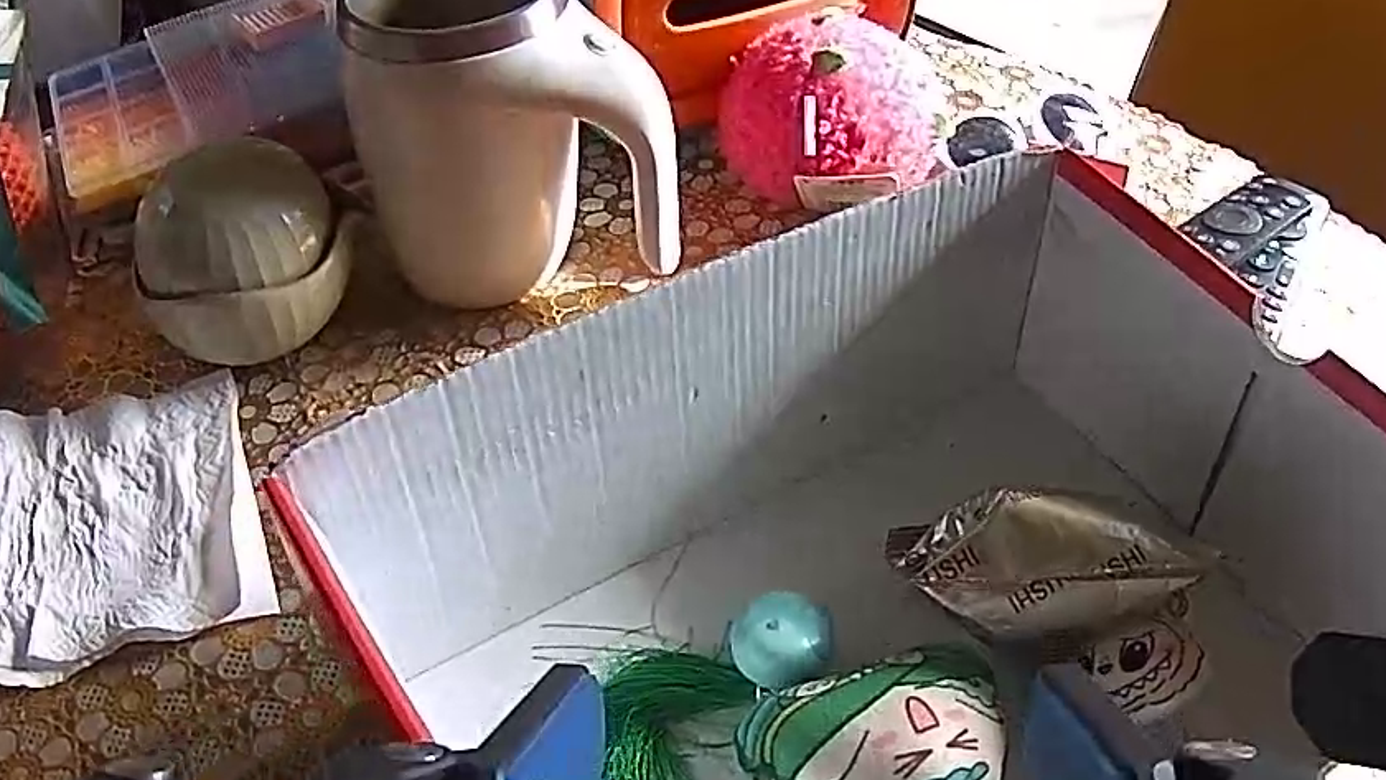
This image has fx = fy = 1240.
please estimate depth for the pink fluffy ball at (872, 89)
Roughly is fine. Maybe 52 centimetres.
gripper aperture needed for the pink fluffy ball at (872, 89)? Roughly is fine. Around 10 centimetres, I'd say.
